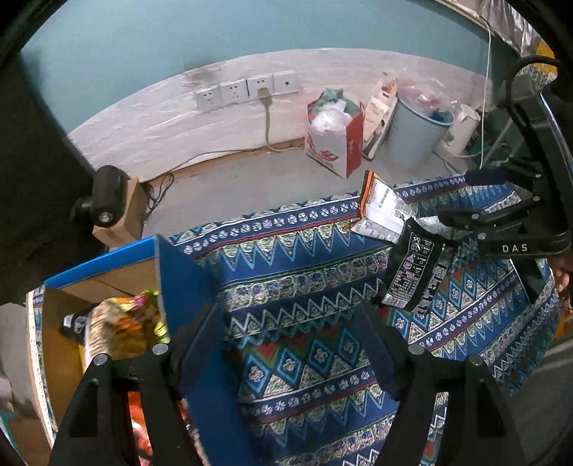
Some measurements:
What is the range offset of the point at (166, 220) behind the stuffed paper bag at (335, 137), in meters? Reply in plain English.
Answer: 0.148 metres farther.
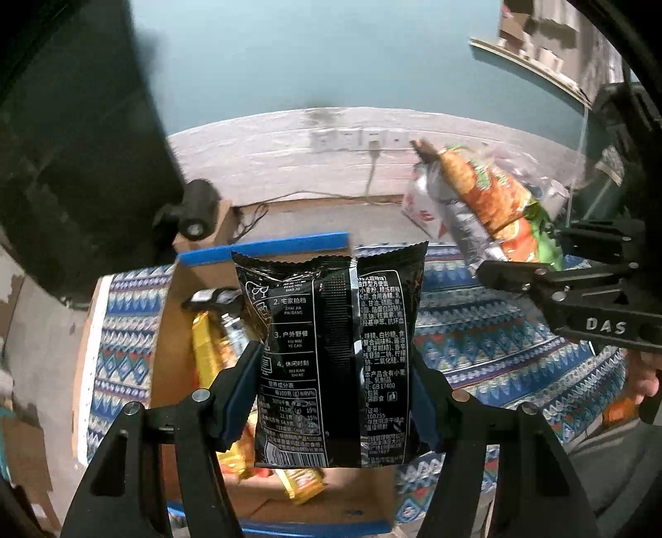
What is the range offset of the blue patterned cloth at (488, 331) behind the black snack bag at (331, 348), in meters? Reply in plain English.
Answer: 0.246 metres farther.
